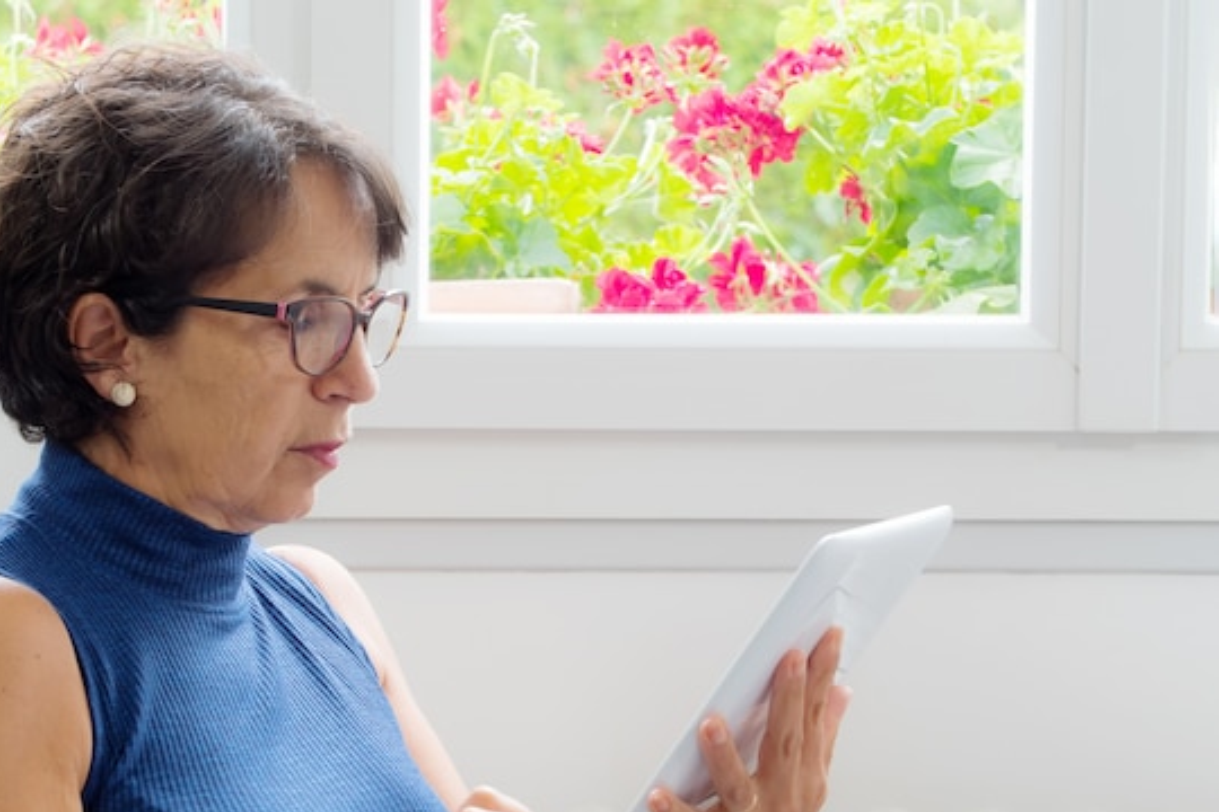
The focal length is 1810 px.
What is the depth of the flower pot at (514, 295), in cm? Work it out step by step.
Edges: (427, 297), (581, 297)
Real span ≈ 17.1 cm
Span in pixels = 581 - 427 = 154 px
Depth = focal length × real span / span in pixels = 1810 × 17.1 / 154 = 201.0 cm
